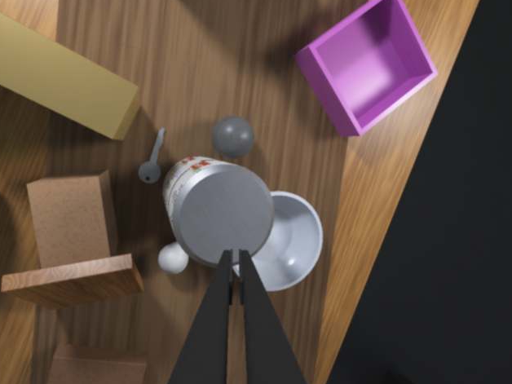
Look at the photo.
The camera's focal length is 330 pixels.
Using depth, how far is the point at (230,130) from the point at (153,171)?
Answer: 8.2 cm
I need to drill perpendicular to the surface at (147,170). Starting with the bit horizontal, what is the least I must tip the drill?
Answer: 90°
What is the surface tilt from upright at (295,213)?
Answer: 48°
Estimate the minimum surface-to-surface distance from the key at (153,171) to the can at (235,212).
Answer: 0.5 cm
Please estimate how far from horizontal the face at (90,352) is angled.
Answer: 90°
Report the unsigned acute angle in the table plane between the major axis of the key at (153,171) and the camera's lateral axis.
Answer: 80°
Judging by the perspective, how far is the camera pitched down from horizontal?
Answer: 69°
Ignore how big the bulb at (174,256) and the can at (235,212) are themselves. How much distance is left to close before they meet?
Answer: 0.5 cm
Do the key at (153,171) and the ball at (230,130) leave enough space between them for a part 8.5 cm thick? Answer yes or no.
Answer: no
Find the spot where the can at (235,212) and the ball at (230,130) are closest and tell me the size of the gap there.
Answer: 0.7 cm
